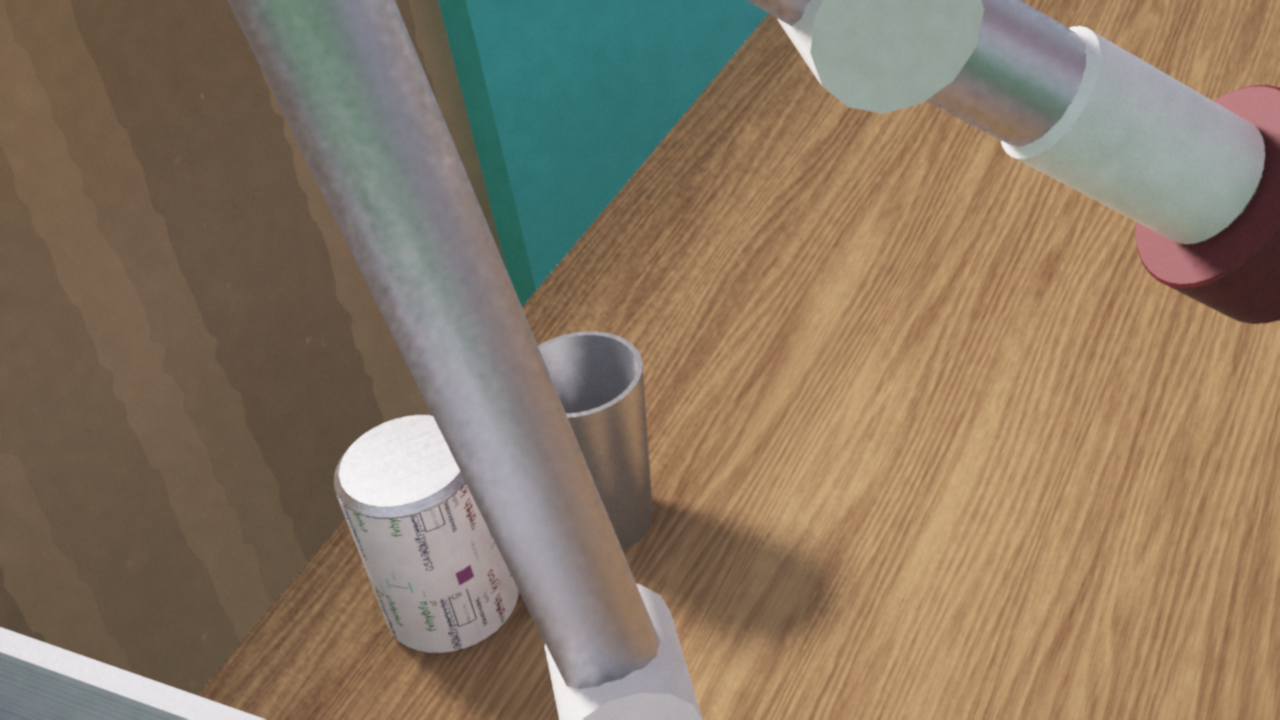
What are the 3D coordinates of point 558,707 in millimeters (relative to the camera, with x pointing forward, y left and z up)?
(567, 31, -134)

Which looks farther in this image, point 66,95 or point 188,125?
point 188,125

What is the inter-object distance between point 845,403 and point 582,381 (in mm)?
173

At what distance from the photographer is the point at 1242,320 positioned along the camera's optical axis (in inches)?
20.22

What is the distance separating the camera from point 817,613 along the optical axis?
763mm

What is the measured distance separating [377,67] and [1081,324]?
0.629m

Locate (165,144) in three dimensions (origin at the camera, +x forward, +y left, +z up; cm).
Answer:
(107.1, 34.5, 15.7)

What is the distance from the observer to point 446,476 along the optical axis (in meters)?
0.723

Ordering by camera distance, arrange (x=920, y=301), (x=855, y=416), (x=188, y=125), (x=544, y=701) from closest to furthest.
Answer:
(x=544, y=701), (x=855, y=416), (x=920, y=301), (x=188, y=125)

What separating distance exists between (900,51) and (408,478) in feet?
1.254

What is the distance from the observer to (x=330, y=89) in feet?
1.256

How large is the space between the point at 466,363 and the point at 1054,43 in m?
0.205

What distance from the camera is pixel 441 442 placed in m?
0.744

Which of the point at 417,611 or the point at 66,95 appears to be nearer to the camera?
the point at 417,611

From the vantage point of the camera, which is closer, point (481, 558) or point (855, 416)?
point (481, 558)

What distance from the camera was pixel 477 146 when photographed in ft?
4.685

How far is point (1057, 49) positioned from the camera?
45.2cm

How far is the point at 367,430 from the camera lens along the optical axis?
1355 mm

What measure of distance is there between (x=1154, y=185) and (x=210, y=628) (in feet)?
3.090

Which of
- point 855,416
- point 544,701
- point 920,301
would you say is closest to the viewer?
point 544,701

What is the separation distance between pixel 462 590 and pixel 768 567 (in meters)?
0.165

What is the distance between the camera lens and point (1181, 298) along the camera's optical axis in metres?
0.915

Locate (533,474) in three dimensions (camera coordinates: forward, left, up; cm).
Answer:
(47.6, 3.4, -3.7)
